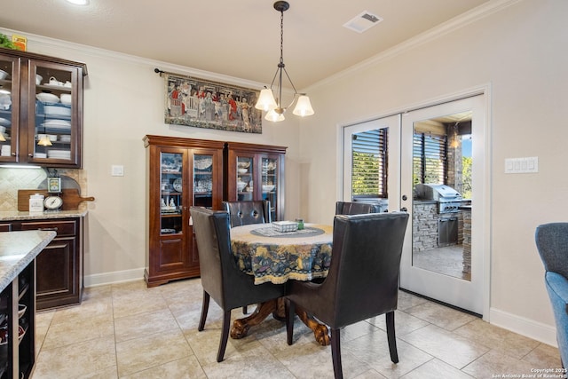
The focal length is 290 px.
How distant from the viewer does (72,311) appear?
262cm

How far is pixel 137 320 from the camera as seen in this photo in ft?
8.06

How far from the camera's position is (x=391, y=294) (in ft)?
5.90

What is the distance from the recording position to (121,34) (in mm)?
2957

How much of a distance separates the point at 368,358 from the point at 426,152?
208 cm

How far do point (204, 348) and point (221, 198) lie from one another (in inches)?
76.3

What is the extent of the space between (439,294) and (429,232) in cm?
60

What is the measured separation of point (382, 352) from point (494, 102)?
2.15 meters

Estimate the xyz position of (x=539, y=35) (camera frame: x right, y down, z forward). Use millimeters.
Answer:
(1885, -1141, 2160)

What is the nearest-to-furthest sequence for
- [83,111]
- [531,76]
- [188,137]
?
[531,76], [83,111], [188,137]

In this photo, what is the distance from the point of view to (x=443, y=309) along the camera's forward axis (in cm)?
269

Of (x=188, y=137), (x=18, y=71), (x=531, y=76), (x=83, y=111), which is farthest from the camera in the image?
(x=188, y=137)

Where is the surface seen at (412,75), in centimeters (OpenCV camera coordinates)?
(134, -119, 305)

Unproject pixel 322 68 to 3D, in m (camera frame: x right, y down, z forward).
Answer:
(0.50, -1.57, 3.80)

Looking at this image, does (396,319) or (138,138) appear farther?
(138,138)

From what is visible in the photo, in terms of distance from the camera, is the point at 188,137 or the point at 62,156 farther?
the point at 188,137

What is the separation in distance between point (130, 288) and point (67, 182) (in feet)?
4.44

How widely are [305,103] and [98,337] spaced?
2.37 m

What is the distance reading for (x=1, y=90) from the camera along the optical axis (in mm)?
2719

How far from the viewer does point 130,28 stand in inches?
112

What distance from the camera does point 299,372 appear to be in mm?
1771

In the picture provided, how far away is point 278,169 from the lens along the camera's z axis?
4.05m

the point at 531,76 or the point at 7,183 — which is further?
the point at 7,183
